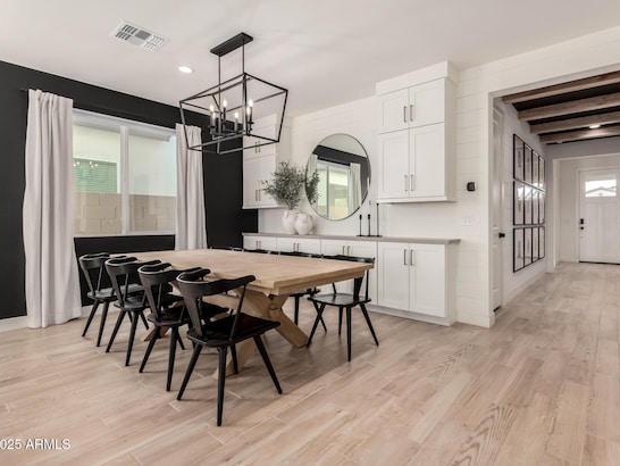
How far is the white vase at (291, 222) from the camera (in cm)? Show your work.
Opposite edges: (290, 209), (288, 234)
Actual size ≈ 37.1 cm
Apparent size = √((290 − 288)² + (234 − 209)²) = 25 px
Focal length ≈ 350 px
Depth = focal length × actual size ÷ apparent size = 350 × 37.1 ÷ 25 = 519.4 cm
